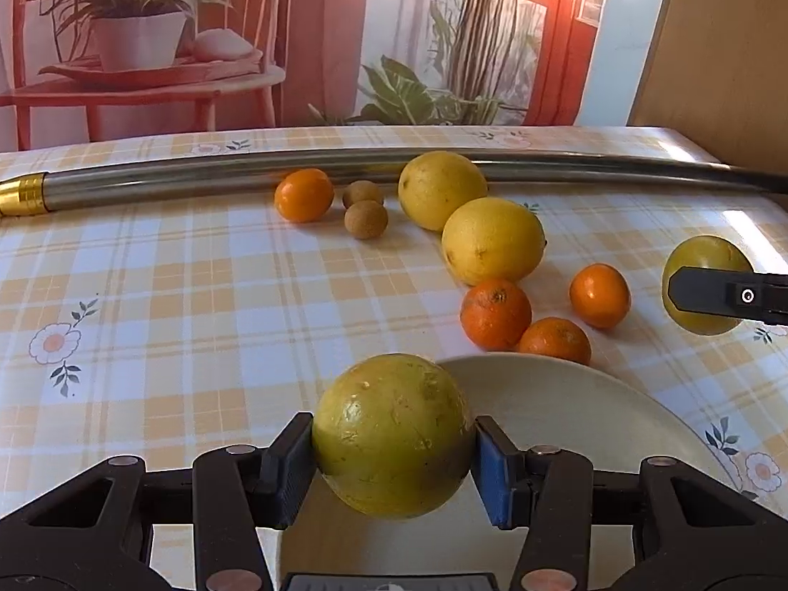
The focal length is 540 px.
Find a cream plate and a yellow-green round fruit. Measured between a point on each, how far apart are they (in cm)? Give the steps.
Cream plate: at (580, 409), depth ≈ 24.1 cm
Yellow-green round fruit: at (394, 434), depth ≈ 12.6 cm
Difference across the image ≈ 9.2 cm
Depth difference = 24.1 - 12.6 = 11.5 cm
Distance = sqrt(difference across the image^2 + depth difference^2) = sqrt(9.2^2 + 11.5^2) = 14.7 cm
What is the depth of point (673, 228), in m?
0.42
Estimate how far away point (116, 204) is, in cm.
35.3
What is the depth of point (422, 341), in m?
0.29
